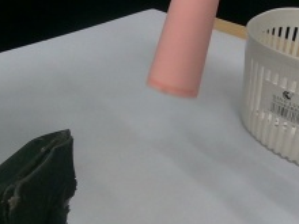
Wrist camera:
Estimate the distance from the camera to the spot at pixel 109,113.

Around 13.8in

Estimate the distance from the camera to the spot at pixel 26,77.

Around 17.3in

Estimate the distance from the camera to the spot at pixel 41,52.

Around 20.2in

Estimate the distance from the camera to the spot at pixel 105,158.

Around 11.3in

Estimate the distance from the camera to the spot at pixel 298,150.

Around 9.7in

Estimate the distance from the camera to the spot at pixel 295,65.

Around 8.3in

